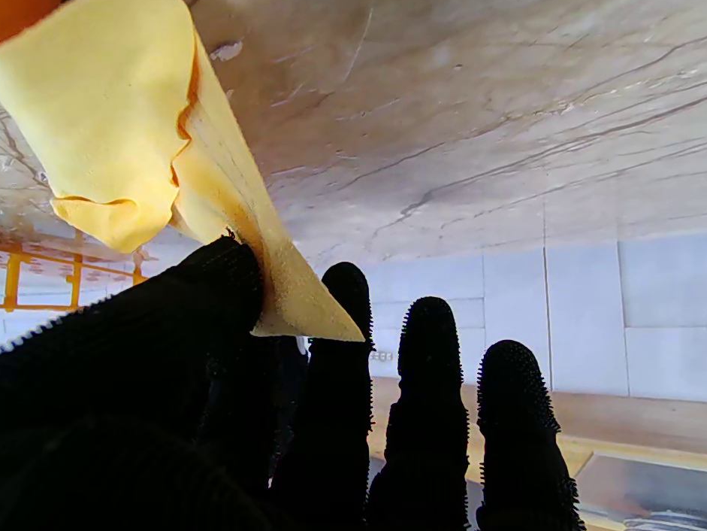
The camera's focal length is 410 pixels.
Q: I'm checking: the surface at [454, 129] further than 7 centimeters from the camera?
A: Yep
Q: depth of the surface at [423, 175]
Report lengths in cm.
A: 17.3 centimeters
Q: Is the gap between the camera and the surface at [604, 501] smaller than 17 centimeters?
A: Nope
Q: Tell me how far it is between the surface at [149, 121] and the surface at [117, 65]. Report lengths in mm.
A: 17 millimeters
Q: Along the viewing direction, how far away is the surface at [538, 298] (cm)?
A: 34.8 centimeters
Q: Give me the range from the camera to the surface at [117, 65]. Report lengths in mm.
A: 79 millimeters
